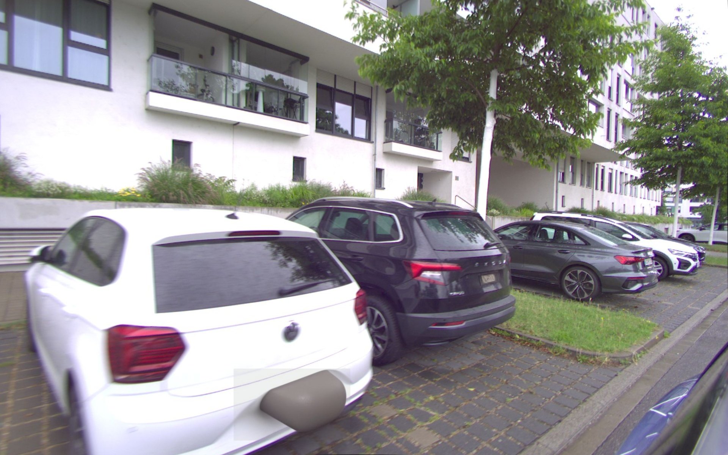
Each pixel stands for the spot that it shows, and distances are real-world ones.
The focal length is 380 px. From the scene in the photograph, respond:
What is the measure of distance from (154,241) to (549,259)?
7.43 meters

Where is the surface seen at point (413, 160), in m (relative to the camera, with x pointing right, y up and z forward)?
(2.51, 2.81, 17.53)

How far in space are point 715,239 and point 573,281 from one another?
953 inches

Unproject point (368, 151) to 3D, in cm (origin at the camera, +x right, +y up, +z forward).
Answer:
(40, 289, 1577)

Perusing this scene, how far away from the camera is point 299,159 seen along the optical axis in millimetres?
13823

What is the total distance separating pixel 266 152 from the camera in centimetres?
1280

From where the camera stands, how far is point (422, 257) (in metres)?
3.40

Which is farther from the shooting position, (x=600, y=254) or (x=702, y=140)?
(x=702, y=140)

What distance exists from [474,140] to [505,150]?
2.28ft

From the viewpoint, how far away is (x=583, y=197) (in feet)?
107

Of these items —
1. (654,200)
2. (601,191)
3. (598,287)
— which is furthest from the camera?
(654,200)

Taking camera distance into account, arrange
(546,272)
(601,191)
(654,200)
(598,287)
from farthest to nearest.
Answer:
(654,200) > (601,191) > (546,272) > (598,287)

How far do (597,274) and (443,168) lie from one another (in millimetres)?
12935

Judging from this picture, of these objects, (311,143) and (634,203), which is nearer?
(311,143)

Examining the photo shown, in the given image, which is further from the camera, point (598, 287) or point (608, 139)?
point (608, 139)

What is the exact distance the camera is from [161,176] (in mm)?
8804

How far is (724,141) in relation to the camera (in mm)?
14622

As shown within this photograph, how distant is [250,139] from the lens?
489 inches

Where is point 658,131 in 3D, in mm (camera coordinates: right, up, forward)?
(12632, 3710, 15867)

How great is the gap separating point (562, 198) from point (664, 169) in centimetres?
1324

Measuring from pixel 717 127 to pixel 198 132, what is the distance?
18990 mm

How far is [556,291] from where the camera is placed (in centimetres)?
771

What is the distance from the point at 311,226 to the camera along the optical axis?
2.64 meters
